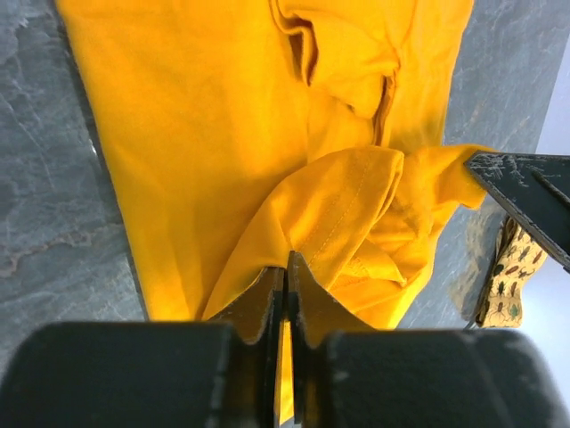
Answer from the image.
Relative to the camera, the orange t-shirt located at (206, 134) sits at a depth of 0.137 m.
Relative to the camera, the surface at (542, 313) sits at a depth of 0.655 m.
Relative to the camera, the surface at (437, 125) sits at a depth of 0.256 m.
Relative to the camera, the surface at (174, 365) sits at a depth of 0.031 m.
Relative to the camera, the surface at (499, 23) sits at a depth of 0.302 m.
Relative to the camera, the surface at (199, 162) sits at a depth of 0.139 m.
